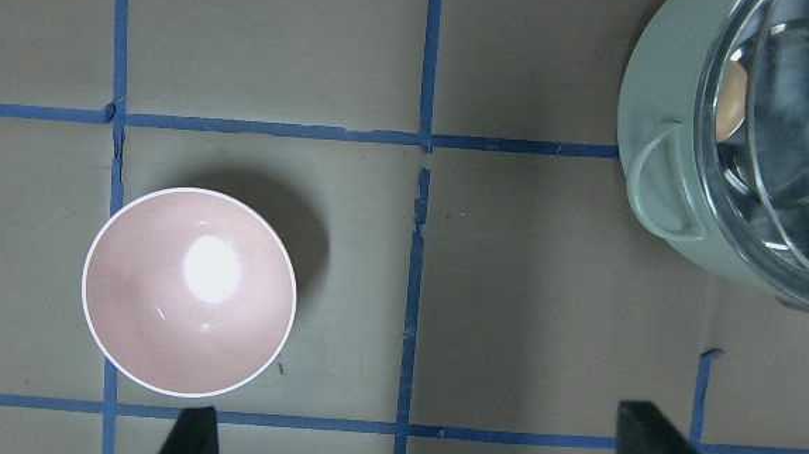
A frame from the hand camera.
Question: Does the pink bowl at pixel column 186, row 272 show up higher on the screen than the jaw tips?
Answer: yes

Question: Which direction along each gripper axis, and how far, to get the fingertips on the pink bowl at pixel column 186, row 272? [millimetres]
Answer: 153 to the left, 50 down, 349 forward

